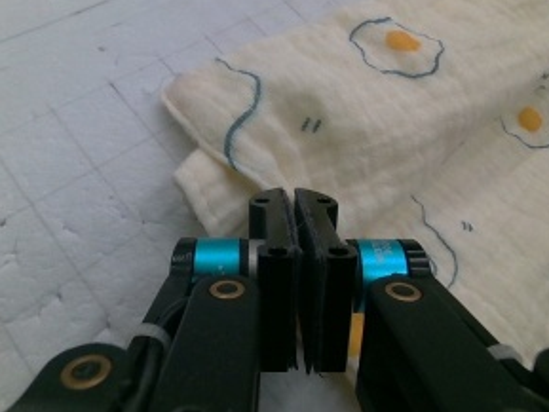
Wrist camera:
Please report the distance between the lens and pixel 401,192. ~11.8cm
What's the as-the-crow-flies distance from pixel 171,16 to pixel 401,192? ~10.1cm
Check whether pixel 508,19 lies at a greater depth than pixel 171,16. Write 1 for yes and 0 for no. 1
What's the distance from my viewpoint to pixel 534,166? ~15.6cm
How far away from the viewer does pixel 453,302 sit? ~7.2cm
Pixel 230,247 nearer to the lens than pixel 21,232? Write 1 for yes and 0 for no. 1
